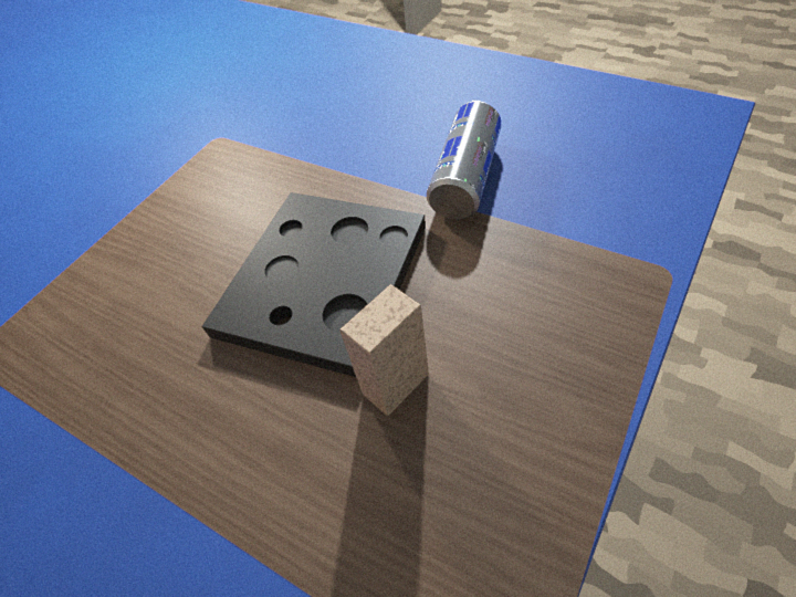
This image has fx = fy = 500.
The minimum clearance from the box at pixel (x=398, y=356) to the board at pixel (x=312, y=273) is 11 millimeters.
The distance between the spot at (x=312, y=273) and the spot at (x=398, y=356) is 153 millimeters.
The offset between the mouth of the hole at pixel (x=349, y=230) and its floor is 5 millimeters.
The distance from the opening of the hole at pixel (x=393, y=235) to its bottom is 4 millimeters.
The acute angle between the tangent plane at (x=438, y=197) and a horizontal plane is 90 degrees.
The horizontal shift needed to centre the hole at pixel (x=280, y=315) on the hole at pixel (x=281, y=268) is 54 millimeters.
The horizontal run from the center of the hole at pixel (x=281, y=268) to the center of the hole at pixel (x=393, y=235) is 110 millimeters.
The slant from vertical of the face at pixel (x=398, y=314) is 89 degrees.
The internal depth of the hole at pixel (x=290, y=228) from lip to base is 6 millimeters.
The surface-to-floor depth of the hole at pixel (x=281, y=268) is 3 millimeters.
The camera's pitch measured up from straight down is 37 degrees.
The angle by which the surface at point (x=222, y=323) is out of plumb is 90 degrees.
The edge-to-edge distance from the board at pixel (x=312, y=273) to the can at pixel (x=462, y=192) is 13 millimeters.
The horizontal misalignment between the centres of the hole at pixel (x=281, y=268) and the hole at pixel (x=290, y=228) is 52 millimeters.
